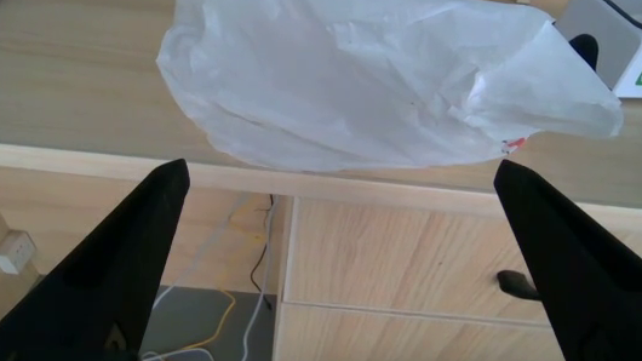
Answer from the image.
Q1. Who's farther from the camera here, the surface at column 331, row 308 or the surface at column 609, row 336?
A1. the surface at column 331, row 308

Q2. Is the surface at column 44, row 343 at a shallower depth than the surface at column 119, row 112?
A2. yes

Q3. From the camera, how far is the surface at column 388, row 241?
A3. 296 millimeters

